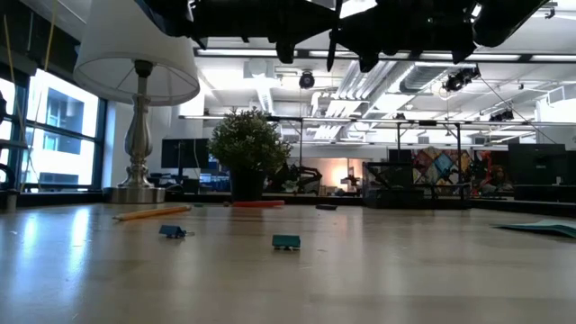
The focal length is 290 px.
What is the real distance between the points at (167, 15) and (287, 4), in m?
0.169
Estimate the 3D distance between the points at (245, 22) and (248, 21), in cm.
0.6
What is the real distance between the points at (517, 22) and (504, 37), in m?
0.036
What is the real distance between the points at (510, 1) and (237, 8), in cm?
37.3
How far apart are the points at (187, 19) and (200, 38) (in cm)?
3.9
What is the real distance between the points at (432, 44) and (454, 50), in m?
0.055
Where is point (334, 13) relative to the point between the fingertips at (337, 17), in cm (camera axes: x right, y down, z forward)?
-0.6, -0.4, -0.5
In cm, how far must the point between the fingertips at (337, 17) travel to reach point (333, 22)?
1.0
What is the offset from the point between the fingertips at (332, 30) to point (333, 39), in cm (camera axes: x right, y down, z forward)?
0.3, 0.8, 1.2
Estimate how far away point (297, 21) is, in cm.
41.2
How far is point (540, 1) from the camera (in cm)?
40.0
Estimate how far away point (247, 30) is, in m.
0.432
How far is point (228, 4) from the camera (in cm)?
41.9
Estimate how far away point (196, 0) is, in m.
0.452
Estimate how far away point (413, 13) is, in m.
0.353
